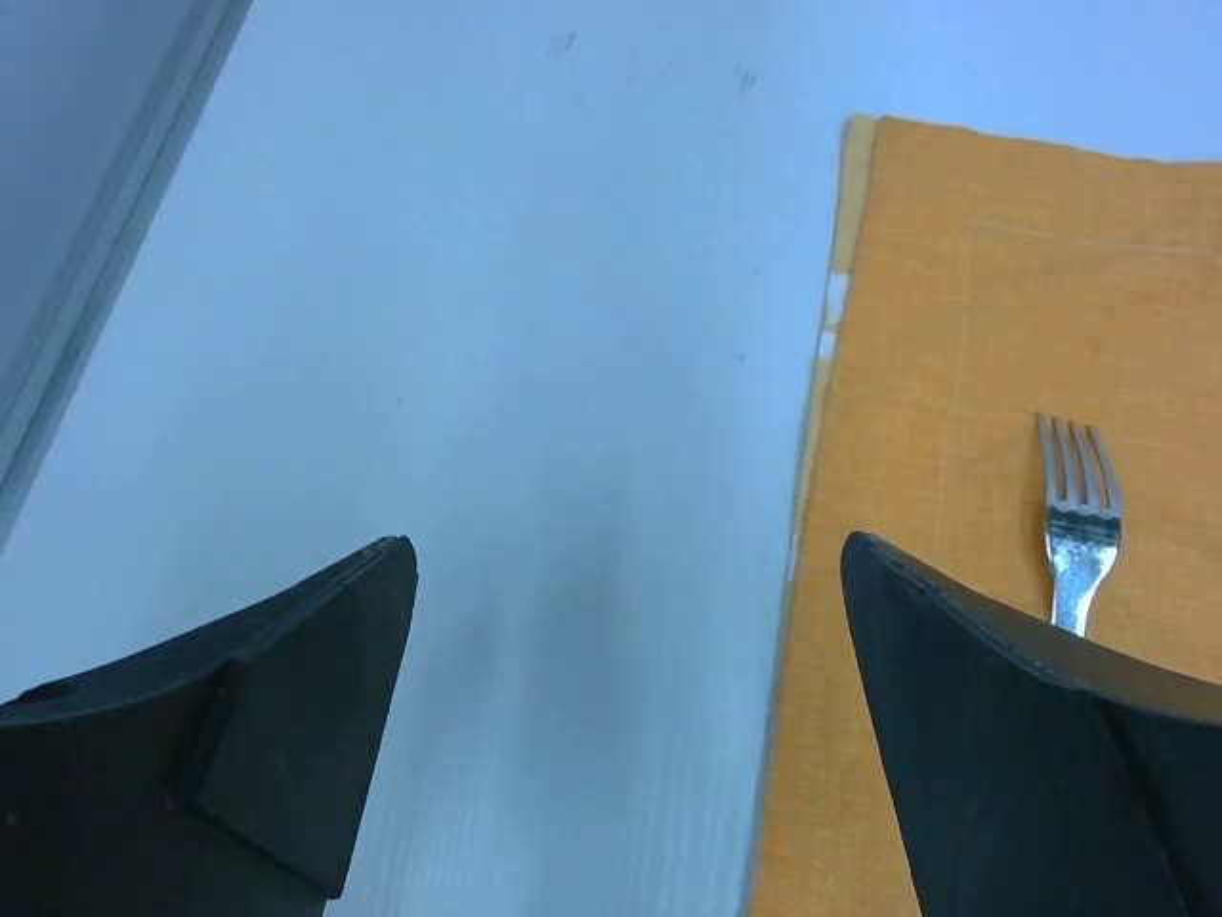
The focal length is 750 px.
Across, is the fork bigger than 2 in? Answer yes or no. No
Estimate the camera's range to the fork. Approximately 10.2 in
